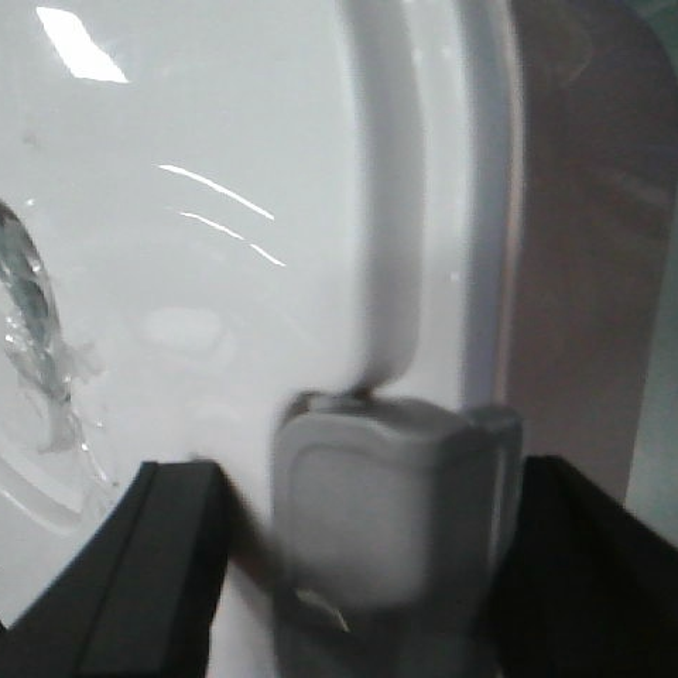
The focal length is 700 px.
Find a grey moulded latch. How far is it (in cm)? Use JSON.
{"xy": [394, 490], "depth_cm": 8.1}
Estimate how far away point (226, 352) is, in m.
0.11
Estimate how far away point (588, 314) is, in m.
0.11
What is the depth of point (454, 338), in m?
0.09
